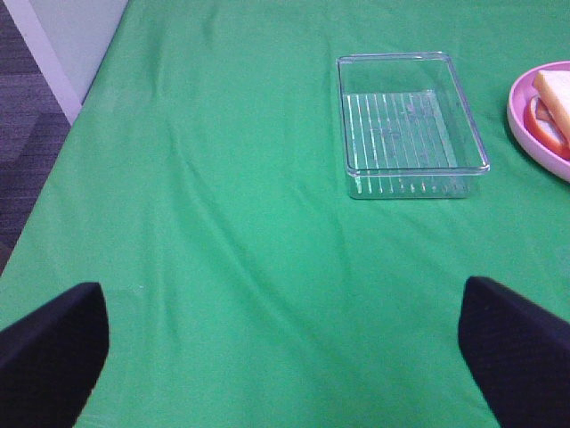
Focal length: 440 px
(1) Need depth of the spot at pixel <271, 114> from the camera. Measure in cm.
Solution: Close to 54.3 centimetres.
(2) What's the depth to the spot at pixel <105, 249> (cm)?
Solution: Looks like 42.4 centimetres.
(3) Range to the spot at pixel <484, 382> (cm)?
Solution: It's roughly 11.0 centimetres from the lens.
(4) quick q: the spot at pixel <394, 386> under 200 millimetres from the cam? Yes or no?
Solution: No
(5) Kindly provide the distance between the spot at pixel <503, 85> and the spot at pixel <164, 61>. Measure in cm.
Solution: roughly 45.5 centimetres
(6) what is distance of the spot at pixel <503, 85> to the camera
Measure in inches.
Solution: The depth is 22.2 inches.
